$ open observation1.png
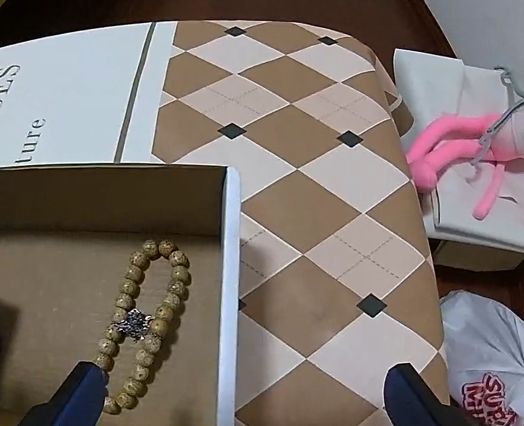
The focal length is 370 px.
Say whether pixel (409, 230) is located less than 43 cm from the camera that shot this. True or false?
True.
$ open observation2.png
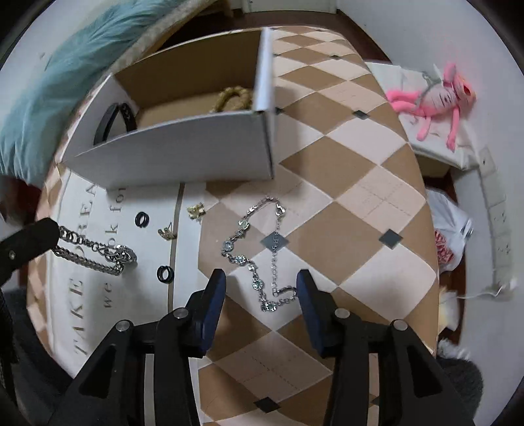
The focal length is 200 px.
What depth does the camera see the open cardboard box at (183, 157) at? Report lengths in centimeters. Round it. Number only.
12
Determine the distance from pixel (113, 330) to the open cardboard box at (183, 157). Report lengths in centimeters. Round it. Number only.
10
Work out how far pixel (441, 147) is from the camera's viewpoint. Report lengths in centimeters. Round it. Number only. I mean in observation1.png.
56
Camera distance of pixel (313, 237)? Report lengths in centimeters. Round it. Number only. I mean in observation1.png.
22
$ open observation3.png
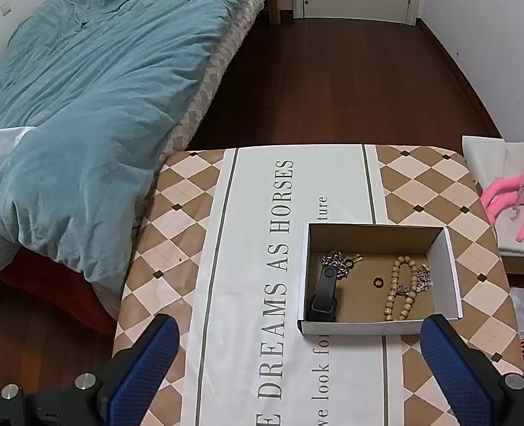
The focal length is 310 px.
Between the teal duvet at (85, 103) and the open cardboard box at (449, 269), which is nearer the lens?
open cardboard box
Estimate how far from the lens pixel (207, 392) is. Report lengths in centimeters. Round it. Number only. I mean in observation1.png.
17
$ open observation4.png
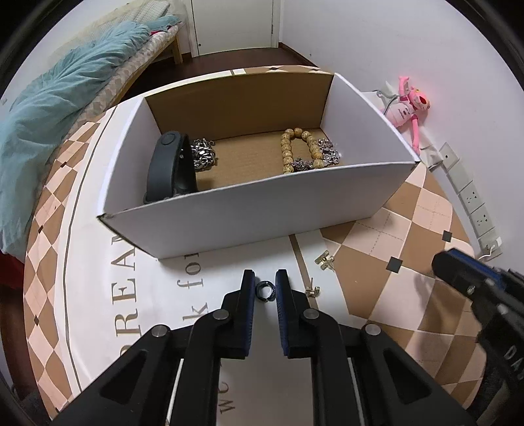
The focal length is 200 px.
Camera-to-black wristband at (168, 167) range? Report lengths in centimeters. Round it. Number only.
11
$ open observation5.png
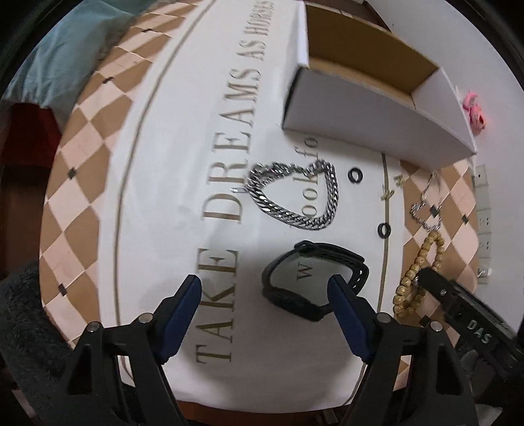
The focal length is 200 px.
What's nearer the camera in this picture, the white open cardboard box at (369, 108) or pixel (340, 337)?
white open cardboard box at (369, 108)
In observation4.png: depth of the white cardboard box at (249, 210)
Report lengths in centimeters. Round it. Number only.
10
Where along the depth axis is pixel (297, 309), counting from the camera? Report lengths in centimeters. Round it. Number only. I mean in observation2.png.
12
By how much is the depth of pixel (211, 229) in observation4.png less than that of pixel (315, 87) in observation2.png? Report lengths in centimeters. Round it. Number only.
6
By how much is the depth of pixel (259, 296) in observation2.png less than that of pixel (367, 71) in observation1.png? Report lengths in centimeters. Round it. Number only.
17
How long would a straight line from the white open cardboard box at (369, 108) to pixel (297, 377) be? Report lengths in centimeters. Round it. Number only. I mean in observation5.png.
21
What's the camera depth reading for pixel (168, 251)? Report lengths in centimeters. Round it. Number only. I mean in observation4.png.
12
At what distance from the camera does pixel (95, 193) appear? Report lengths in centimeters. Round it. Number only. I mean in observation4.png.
16
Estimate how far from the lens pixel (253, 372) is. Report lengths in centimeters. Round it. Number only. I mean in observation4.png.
10
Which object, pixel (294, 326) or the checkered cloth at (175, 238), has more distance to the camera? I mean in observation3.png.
checkered cloth at (175, 238)
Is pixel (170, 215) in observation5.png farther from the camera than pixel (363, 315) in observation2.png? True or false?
True.
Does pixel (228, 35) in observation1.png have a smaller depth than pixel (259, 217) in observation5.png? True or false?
False.
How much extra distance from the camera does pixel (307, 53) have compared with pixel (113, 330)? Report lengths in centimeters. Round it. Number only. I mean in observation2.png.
13
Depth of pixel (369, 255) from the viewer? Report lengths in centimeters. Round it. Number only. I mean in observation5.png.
15
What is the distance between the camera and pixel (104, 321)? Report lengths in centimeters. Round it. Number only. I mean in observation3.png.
54
